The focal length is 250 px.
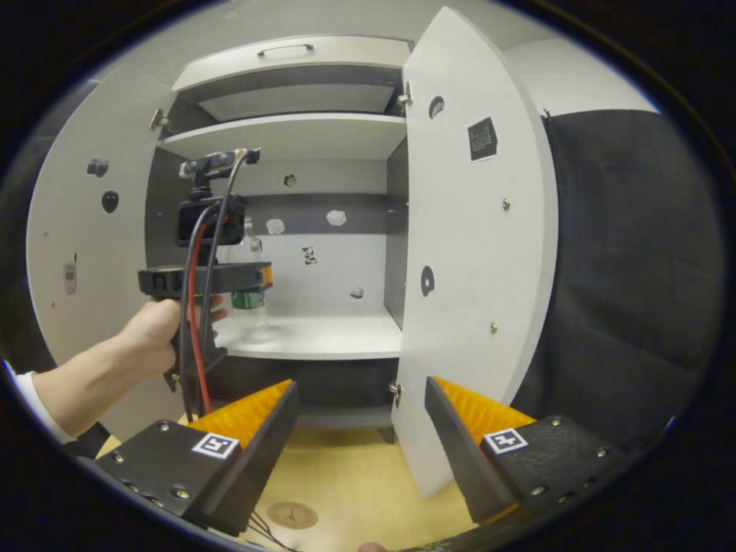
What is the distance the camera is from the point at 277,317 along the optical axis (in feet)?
1.71

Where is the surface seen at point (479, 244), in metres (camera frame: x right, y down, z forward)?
(0.092, -0.030, 0.186)

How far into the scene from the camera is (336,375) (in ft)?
1.95

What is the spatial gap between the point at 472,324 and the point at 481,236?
8.5 cm

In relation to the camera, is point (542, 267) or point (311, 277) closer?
point (542, 267)

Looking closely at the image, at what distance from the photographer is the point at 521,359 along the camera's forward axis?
0.432 feet

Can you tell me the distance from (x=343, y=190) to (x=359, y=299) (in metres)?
0.33

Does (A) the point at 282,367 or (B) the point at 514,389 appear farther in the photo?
(A) the point at 282,367

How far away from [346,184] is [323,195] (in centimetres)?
6.9

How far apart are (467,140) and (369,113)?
0.58 meters

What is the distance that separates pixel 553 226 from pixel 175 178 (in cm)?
61.9

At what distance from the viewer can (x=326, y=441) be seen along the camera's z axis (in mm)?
480

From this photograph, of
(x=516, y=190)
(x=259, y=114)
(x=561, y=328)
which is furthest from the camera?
(x=561, y=328)

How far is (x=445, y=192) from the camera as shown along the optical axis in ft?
0.79

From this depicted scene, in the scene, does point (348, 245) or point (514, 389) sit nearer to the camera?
point (514, 389)

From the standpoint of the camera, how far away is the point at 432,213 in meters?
0.28

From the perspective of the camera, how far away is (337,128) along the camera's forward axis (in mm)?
382

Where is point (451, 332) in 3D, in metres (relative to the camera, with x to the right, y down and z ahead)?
(0.085, 0.064, 0.232)

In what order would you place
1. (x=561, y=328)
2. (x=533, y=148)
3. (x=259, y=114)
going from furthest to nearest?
(x=561, y=328)
(x=259, y=114)
(x=533, y=148)

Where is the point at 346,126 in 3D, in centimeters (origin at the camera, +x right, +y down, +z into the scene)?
(-3.6, -31.6, 37.5)

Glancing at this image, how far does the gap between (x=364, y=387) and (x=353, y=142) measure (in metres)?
0.65

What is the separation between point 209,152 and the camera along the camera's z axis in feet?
1.31

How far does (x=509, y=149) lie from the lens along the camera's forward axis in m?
0.13
